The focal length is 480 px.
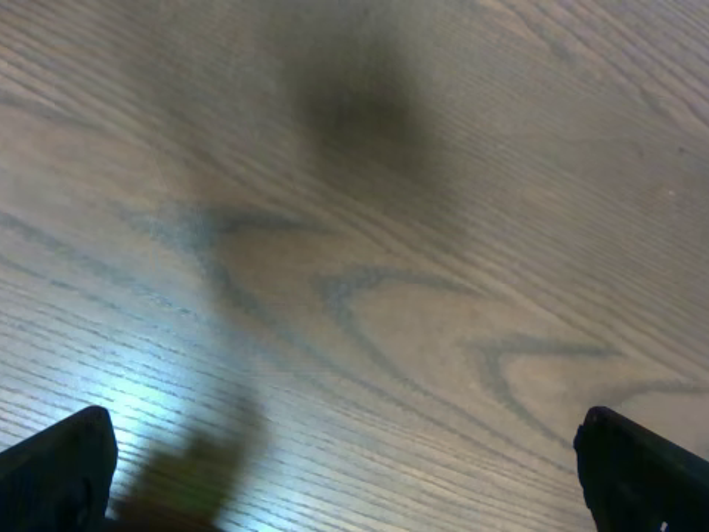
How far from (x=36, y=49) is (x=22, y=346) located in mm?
159

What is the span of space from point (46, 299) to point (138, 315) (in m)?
0.047

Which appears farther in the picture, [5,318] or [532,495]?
[532,495]

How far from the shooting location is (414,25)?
311 millimetres

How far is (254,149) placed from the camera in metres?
0.280

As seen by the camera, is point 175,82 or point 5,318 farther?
point 175,82

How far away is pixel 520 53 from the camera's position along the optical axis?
1.087ft

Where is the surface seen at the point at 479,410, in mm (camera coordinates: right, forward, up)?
(79, 307, -92)

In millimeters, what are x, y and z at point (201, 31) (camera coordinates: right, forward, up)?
(-89, 276, 136)

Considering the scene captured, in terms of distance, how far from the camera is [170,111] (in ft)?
0.881

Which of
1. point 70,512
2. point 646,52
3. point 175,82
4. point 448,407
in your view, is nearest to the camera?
point 70,512

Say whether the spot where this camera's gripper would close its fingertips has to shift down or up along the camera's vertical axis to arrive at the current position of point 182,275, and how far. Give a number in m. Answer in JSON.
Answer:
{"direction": "up", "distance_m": 0.028}

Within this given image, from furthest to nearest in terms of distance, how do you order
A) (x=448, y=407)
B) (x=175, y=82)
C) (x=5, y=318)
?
(x=448, y=407) → (x=175, y=82) → (x=5, y=318)

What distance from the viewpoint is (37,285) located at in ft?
0.806

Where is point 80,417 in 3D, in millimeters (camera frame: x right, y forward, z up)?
(-51, 86, -28)

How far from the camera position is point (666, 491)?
6.9cm

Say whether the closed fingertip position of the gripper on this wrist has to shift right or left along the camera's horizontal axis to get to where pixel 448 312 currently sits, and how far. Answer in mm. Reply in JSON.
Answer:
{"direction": "right", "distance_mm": 63}

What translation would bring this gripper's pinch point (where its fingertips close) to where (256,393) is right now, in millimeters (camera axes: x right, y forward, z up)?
(-52, 176, -39)

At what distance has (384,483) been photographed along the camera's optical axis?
0.945 ft

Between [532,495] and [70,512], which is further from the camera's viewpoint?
[532,495]

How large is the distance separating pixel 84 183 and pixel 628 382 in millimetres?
369

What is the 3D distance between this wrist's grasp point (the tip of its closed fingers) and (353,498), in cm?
21.4

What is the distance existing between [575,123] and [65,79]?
323mm

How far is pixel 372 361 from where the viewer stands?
290 millimetres

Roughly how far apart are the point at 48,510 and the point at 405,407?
0.234 metres

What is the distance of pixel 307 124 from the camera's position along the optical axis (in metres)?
0.289

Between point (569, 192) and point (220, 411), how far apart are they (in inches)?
10.55
